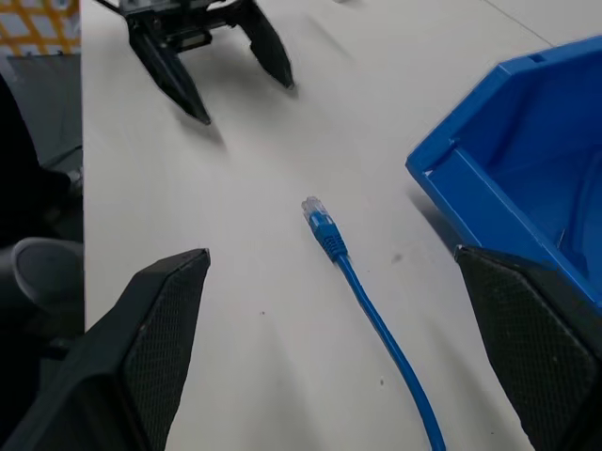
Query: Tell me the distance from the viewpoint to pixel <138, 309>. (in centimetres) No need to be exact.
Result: Around 7 centimetres
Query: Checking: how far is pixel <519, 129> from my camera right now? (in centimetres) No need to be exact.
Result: Around 20 centimetres
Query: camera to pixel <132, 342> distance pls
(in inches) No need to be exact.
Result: Around 2 inches
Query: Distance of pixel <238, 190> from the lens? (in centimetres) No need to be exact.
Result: Around 24 centimetres
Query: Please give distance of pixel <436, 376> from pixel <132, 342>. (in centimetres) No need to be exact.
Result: Around 15 centimetres
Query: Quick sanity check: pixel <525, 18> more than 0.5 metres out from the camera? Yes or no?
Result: No
